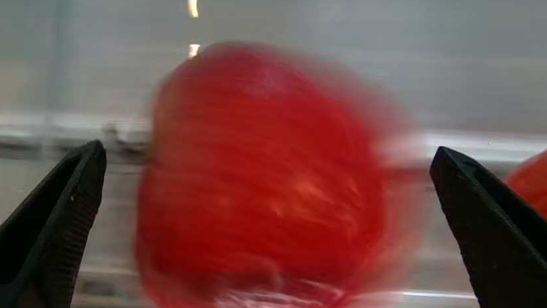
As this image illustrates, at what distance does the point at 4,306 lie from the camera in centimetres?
6.5

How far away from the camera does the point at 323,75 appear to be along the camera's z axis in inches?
7.67

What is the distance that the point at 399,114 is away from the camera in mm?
198

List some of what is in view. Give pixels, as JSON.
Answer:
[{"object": "apple", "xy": [268, 196]}]

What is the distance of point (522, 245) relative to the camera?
89mm

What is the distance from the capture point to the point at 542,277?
83mm

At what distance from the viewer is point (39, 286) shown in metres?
0.074

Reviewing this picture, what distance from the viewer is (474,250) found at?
10.4cm
